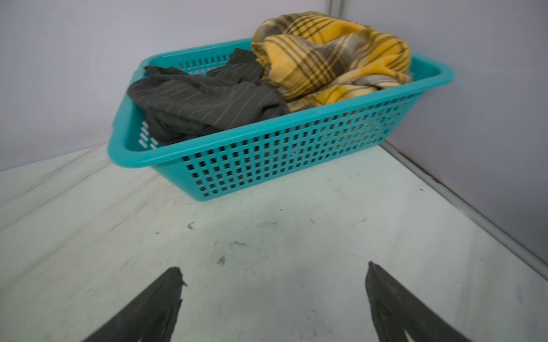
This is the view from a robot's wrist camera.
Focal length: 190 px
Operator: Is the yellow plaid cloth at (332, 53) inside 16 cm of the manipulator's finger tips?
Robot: nope
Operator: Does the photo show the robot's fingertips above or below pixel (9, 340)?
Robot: above
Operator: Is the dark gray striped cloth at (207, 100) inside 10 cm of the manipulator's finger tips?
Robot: nope
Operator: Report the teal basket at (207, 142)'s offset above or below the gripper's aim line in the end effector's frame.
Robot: 3.4 cm up
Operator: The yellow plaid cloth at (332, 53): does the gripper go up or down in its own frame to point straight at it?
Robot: up
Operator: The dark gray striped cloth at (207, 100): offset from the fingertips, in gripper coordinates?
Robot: 6.9 cm left; 5.2 cm up; 16.4 cm forward
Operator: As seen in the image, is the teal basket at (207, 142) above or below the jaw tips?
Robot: above
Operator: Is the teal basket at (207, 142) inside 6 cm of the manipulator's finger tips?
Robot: nope
